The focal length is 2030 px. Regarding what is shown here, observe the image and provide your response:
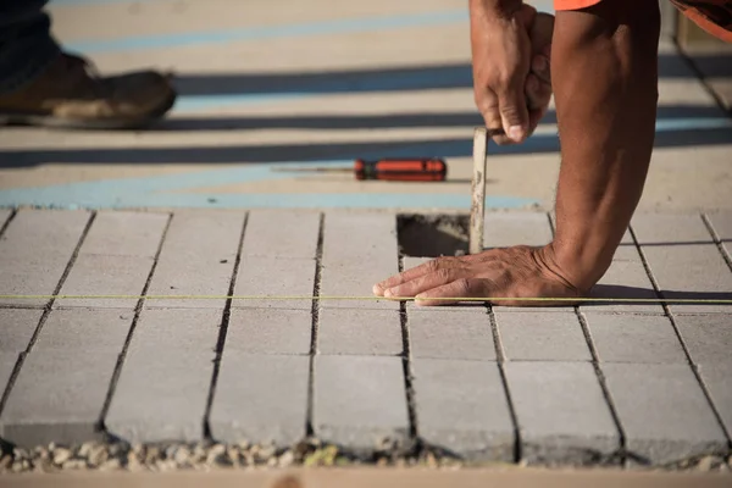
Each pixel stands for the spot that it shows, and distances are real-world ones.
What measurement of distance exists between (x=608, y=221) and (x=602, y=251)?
17 centimetres

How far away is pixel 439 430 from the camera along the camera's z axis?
5.46 m

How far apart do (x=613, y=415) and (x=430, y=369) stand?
0.62 meters

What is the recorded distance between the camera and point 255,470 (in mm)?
5395

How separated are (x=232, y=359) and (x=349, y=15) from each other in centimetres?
678

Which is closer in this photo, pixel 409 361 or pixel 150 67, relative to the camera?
pixel 409 361

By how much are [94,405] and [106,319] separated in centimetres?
83

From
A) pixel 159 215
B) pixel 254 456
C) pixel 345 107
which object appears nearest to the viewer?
pixel 254 456

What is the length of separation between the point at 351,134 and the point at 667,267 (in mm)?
2796

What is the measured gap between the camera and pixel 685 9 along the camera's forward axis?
20.4ft

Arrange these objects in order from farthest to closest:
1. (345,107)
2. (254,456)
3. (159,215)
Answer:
(345,107), (159,215), (254,456)

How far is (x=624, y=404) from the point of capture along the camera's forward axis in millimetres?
5684

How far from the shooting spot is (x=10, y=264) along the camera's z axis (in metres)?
7.11

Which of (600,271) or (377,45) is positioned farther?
(377,45)

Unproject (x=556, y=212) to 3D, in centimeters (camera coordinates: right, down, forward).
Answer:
(59, -10, 632)

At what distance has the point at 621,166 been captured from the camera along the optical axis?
596cm

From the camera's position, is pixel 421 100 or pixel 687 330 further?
pixel 421 100

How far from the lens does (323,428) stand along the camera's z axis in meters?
5.47

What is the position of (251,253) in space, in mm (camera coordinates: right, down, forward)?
(-408, 33, 7277)

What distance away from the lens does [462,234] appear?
7.87 metres

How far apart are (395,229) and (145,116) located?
2.40 meters

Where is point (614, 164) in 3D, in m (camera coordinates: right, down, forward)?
(0.73, -0.23, 5.95)

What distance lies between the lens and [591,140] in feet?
19.3
